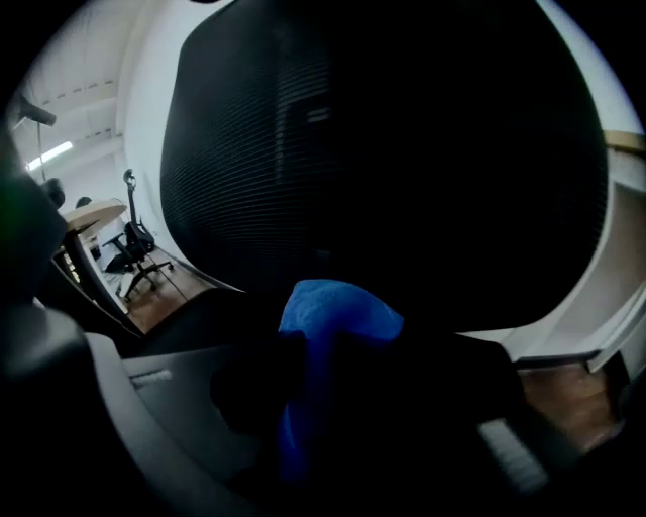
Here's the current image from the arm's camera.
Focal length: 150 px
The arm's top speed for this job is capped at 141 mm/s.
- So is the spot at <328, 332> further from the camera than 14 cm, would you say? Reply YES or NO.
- NO.
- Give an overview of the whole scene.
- The view is a dim fisheye shot of an indoor room with white walls and a brown floor, mostly blocked by a large black mesh panel resembling an office chair's back. A blue object sits in the lower middle among dark shapes. On the left, a black office chair on wheels stands by a light wooden tabletop, under a lit ceiling lamp.
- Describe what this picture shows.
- A dark wide-angle view shows a blue object low in the middle, in front of a large black mesh panel that looks like a chair back, with a bright room behind.
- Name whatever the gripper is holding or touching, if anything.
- A blue object, partly in shadow
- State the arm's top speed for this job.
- 141 mm/s
